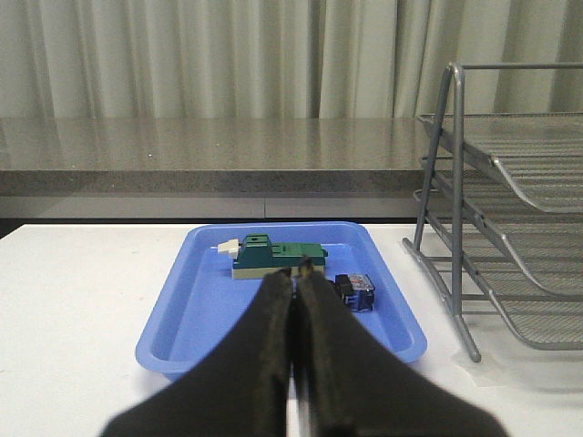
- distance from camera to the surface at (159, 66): 1227 millimetres
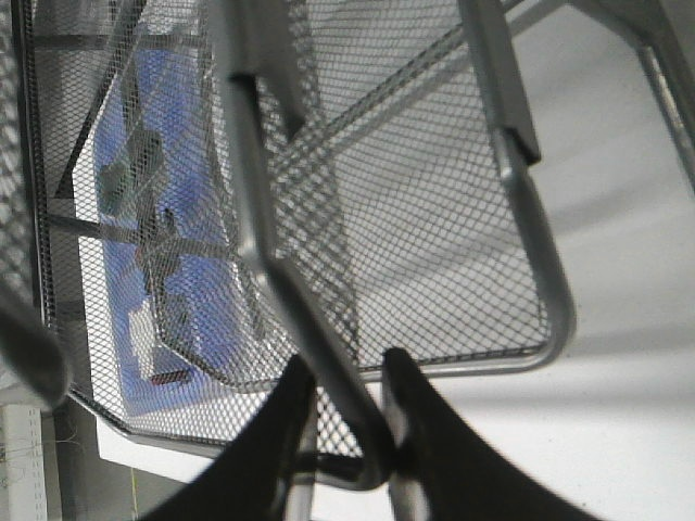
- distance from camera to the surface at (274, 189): 70 millimetres
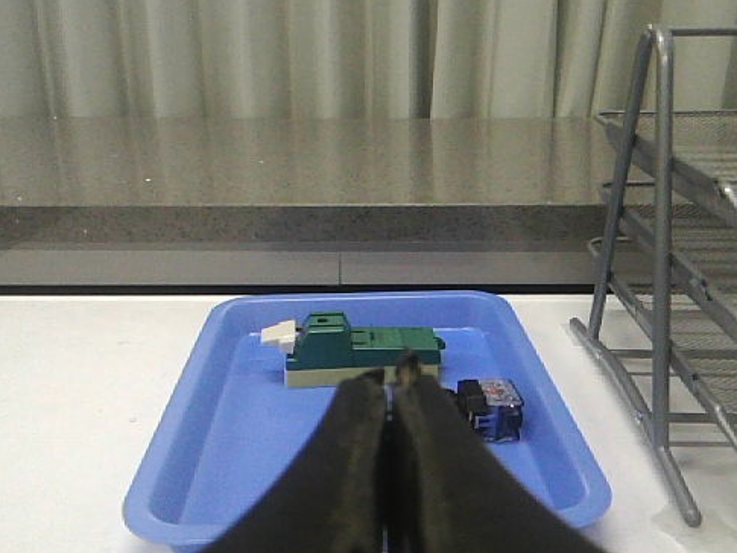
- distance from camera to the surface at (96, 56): 1254 millimetres
